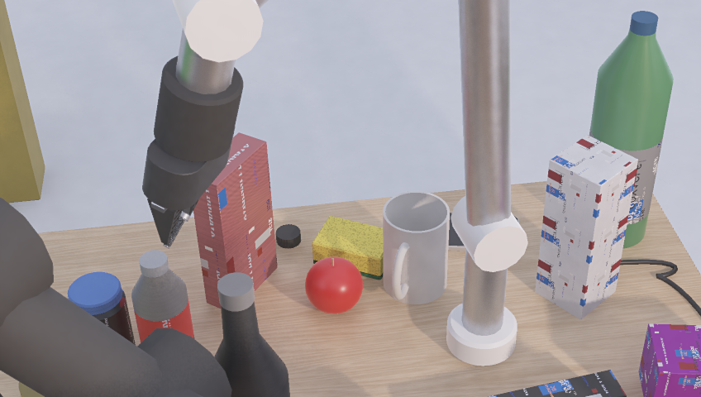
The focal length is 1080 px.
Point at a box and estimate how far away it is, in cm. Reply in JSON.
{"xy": [584, 225], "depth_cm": 121.2}
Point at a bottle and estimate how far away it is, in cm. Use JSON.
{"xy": [635, 111], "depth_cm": 126.1}
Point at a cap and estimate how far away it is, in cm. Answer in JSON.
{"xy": [288, 236], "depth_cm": 140.4}
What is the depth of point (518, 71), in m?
2.902
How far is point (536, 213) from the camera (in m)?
1.451
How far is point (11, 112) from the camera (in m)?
2.350
